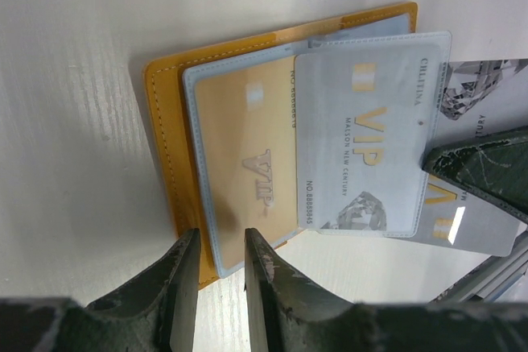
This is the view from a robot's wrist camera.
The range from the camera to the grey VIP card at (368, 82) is 141 mm.
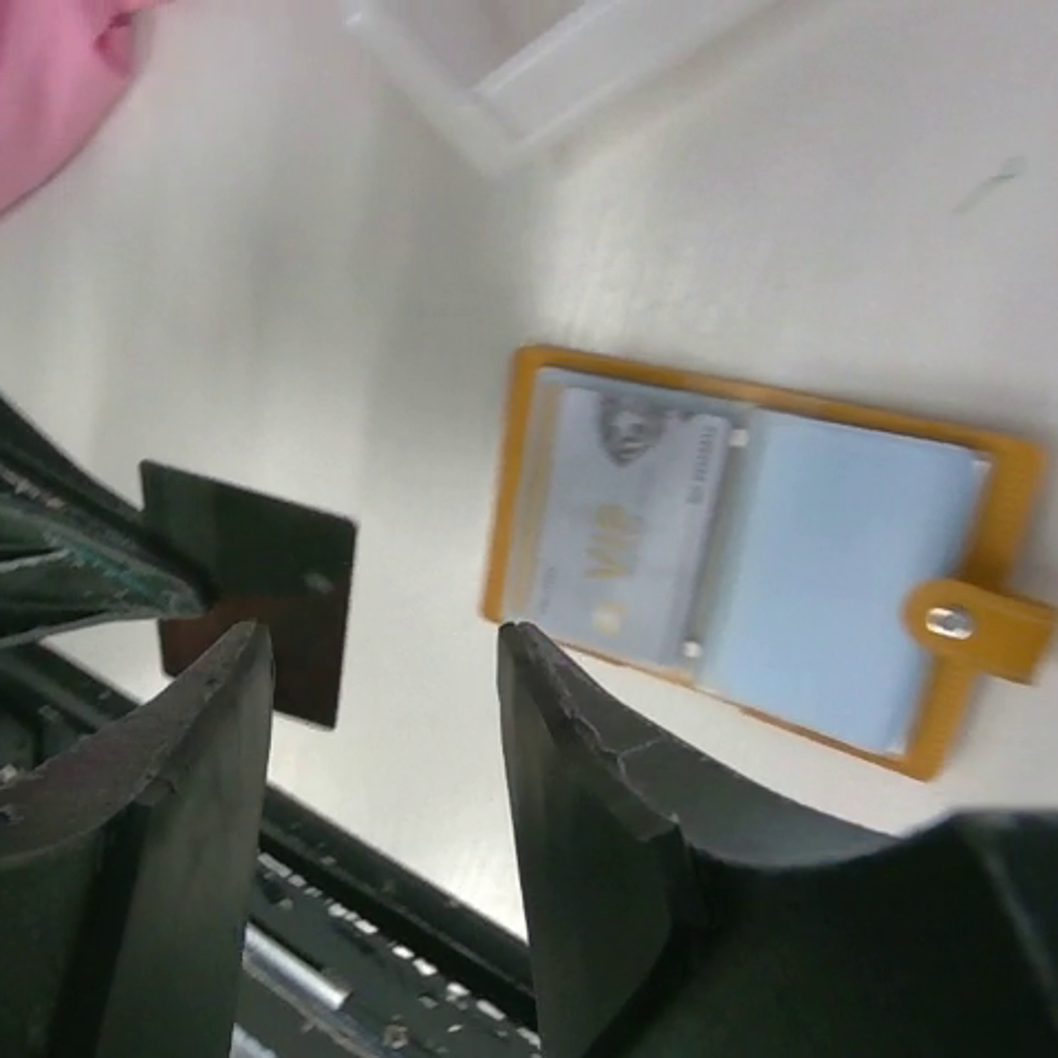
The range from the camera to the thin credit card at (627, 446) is 311 mm.
